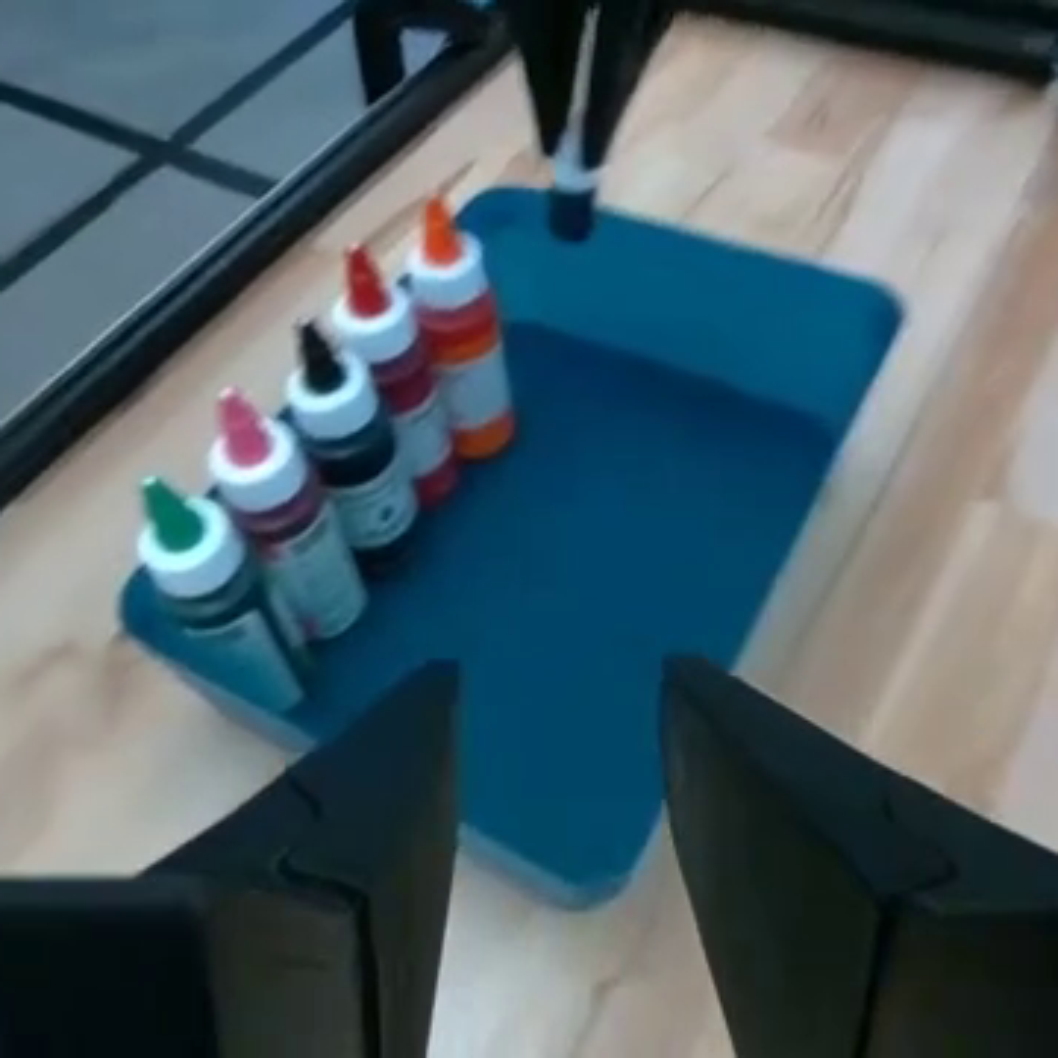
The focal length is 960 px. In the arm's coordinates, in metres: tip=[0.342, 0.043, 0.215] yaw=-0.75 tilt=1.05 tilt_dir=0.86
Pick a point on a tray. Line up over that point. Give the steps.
Tray: pixel (697, 348)
Spot straight below the gripper: below the image
Error right in the image ≈ 0.074 m
Error up in the image ≈ 0.280 m
Image right, in the arm's axes = (cos(yaw), sin(yaw)) = (cos(-0.75), sin(-0.75)) = (0.732, -0.682)
Image up, in the arm's axes = (-sin(yaw), cos(yaw)) = (0.682, 0.732)
Move = error right × image right + error up × image up = 0.074 × (0.732, -0.682) + 0.280 × (0.682, 0.732) = (0.245, 0.154) m
Target = tip + move = (0.342, 0.043) + (0.245, 0.154) = (0.587, 0.197) m
Distance to move = √(0.245² + 0.154²) = 0.289 m
Lined up to begin with (within 0.02 m)? 0.289 ≥ 0.02, so no
